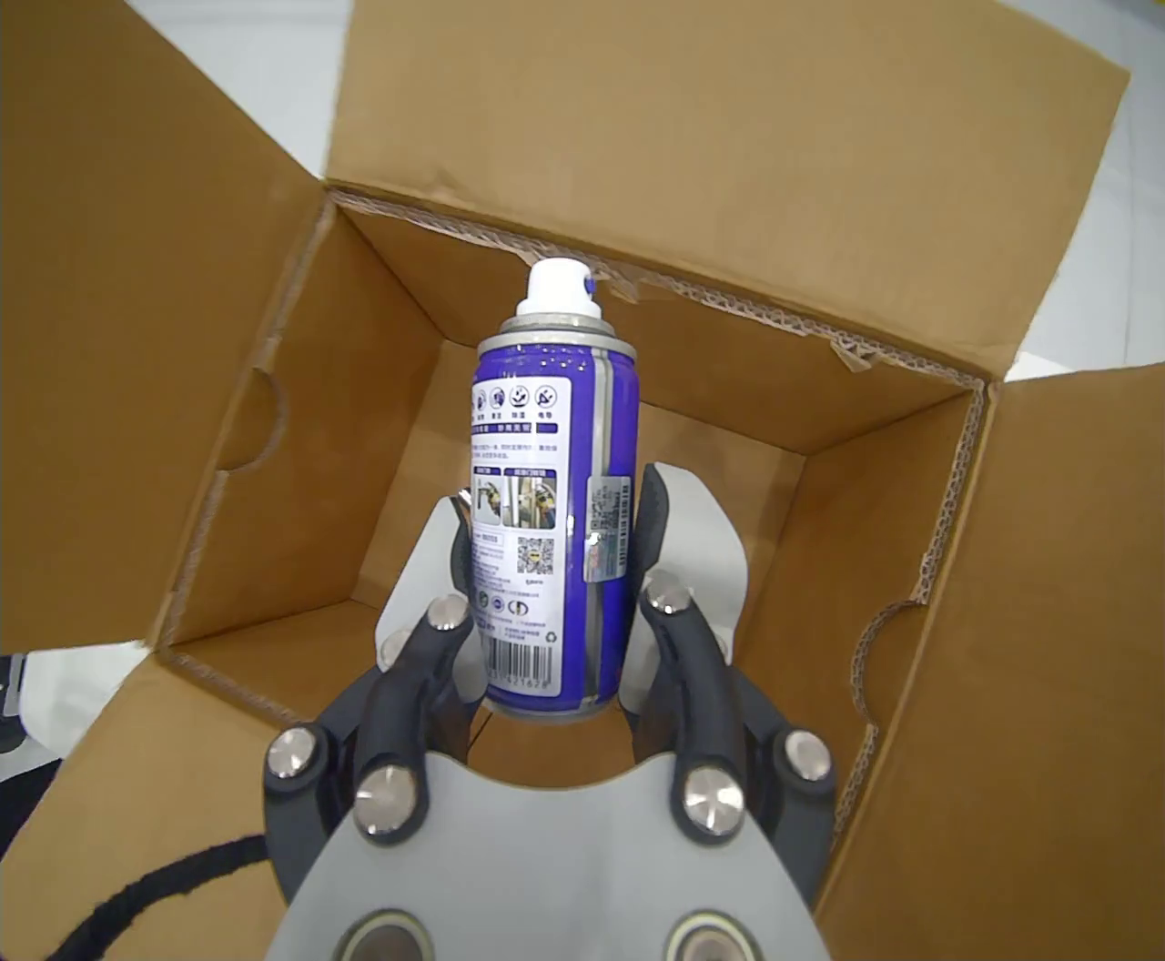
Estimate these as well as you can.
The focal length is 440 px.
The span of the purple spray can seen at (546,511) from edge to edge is 4 cm.
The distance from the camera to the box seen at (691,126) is 16 cm.
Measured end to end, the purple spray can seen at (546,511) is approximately 11 cm.
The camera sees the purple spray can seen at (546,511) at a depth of 10 cm.
